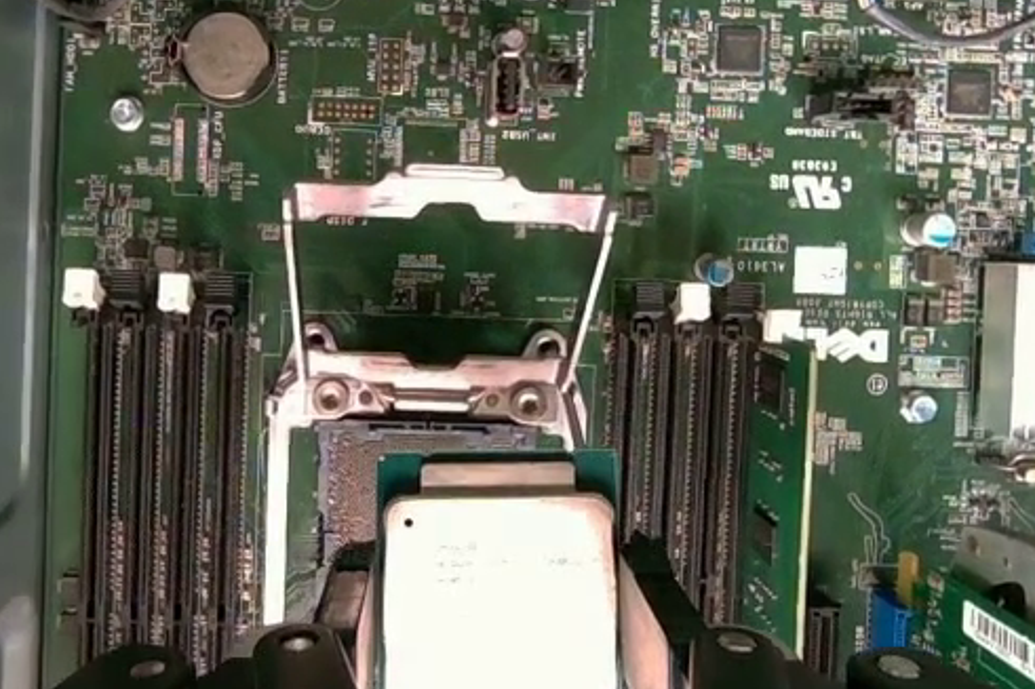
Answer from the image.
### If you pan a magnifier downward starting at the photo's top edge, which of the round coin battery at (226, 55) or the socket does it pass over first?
The round coin battery.

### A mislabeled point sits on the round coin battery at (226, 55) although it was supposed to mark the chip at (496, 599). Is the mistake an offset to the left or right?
Left.

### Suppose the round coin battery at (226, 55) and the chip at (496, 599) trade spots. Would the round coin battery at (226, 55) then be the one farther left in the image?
No.

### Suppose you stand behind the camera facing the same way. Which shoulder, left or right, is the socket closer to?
Left.

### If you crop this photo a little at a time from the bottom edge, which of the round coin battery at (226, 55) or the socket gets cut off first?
The socket.

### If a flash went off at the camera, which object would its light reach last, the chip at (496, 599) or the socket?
The socket.

